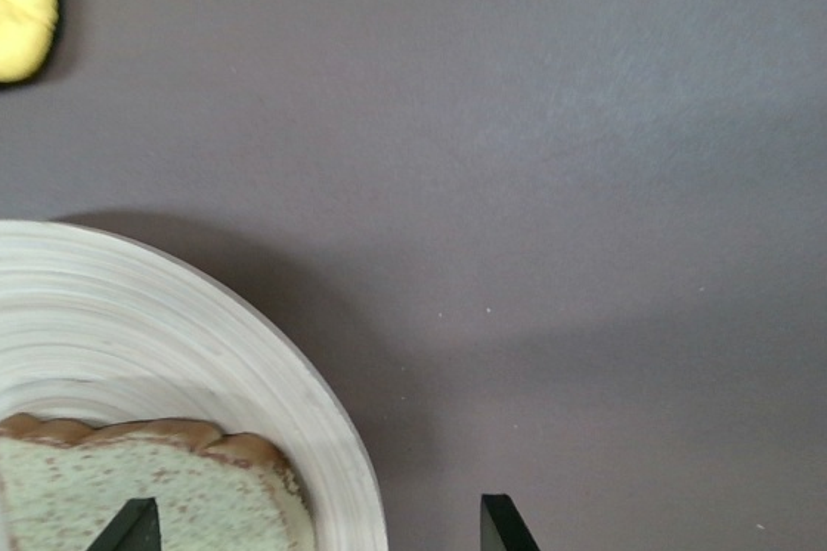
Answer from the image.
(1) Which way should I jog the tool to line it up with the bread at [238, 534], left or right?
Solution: left
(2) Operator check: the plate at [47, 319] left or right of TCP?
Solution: left
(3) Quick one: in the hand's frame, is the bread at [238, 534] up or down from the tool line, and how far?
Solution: down by 0.047 metres
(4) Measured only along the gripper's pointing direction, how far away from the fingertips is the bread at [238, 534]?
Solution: 0.071 metres
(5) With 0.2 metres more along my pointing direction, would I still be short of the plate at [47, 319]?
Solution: no
